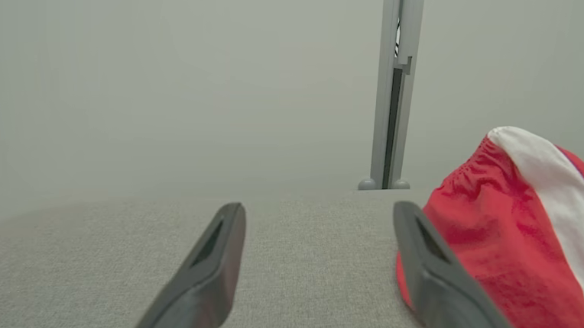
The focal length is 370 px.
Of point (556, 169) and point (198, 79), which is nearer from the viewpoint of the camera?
point (556, 169)

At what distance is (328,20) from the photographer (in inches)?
28.11

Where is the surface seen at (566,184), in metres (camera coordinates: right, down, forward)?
(0.182, 0.013, 0.230)

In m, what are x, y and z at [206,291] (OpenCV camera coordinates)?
(-0.018, 0.026, 0.078)

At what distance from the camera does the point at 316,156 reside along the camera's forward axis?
2.676ft

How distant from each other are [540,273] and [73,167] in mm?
851

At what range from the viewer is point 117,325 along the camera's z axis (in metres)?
0.275

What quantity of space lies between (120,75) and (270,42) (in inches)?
11.41

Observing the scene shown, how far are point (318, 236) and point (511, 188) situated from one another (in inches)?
7.35

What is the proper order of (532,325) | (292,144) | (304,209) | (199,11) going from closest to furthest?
1. (532,325)
2. (304,209)
3. (199,11)
4. (292,144)

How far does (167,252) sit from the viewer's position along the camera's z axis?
0.363 metres

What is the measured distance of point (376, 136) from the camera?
801mm

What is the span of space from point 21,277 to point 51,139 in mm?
525

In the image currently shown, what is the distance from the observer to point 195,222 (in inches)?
16.62

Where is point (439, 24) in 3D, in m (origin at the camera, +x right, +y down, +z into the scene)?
(0.283, -0.269, 0.707)

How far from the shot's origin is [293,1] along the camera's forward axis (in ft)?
2.303

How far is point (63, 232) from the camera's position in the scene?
0.419 m

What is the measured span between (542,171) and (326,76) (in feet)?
1.808

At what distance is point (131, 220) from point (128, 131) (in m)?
0.399

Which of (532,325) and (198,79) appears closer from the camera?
(532,325)

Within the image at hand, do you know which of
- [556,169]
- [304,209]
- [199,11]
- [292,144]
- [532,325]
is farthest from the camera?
[292,144]

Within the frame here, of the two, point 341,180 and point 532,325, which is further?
point 341,180

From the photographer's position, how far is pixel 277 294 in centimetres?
29.6
